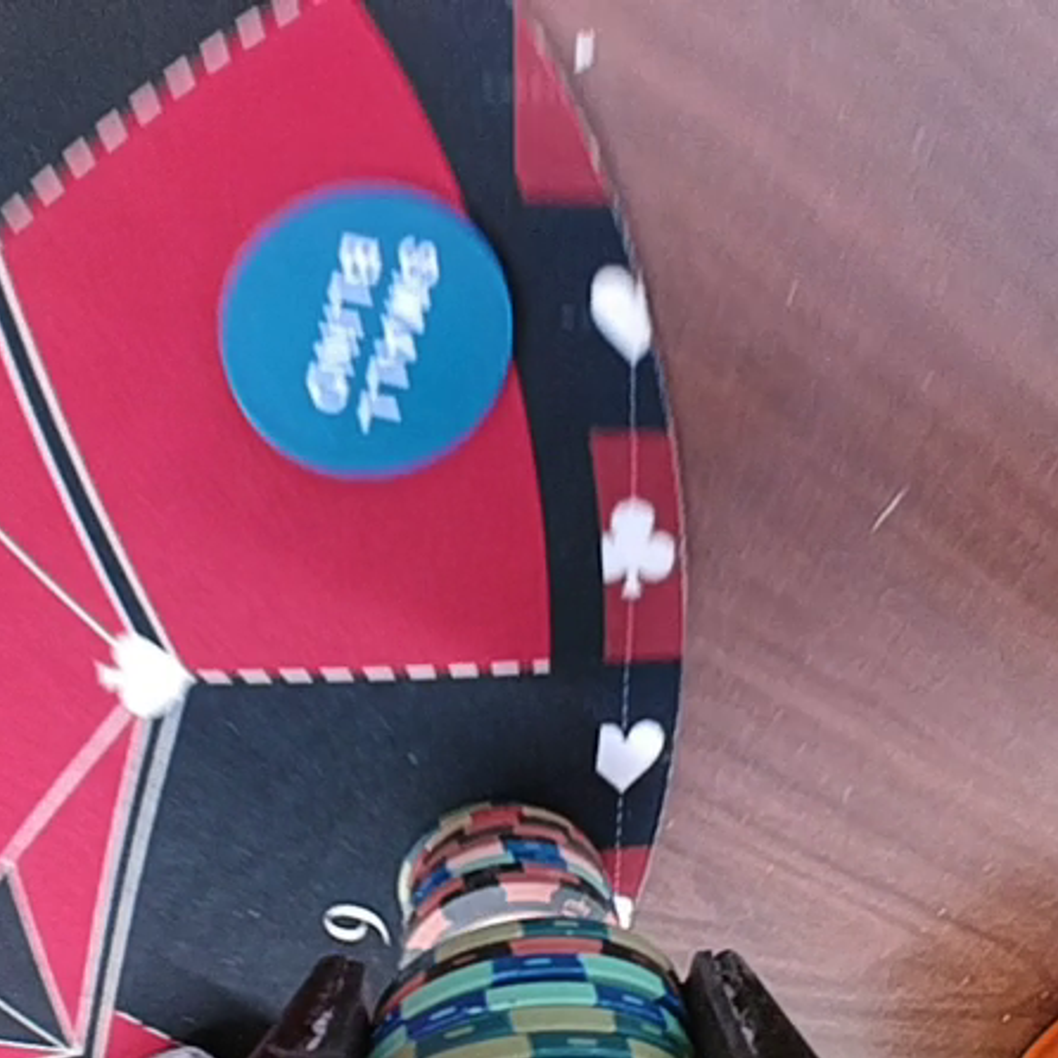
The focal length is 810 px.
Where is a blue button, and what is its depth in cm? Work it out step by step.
Location: (368, 309)
Endpoints: (221, 332), (511, 332)
Span in pixels = 511 − 221 = 290 px
Actual span ≈ 4.9 cm
Depth = focal length × actual span ÷ span in pixels = 810 × 4.9 ÷ 290 = 13.7 cm
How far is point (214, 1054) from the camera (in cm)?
15.8
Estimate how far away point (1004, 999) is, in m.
0.197
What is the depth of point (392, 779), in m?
0.149
